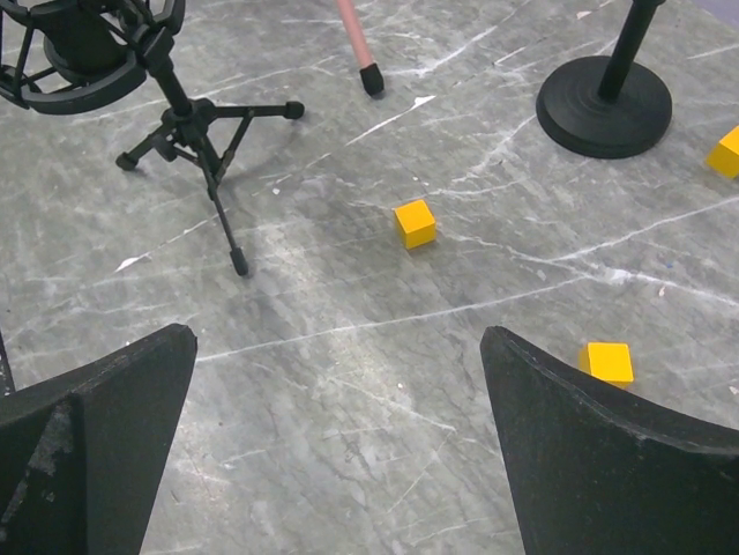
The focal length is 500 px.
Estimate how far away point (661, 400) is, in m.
0.328
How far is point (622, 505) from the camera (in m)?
0.072
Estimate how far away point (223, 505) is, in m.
0.329
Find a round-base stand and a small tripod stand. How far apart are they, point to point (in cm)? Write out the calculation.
Round-base stand: at (614, 130), depth ≈ 41.4 cm
Small tripod stand: at (189, 116), depth ≈ 37.4 cm
Difference across the image ≈ 34.0 cm
Depth difference = 41.4 − 37.4 = 4.0 cm
Distance = √(difference across the image² + depth difference²) = √(34.0² + 4.0²) = 34.2 cm
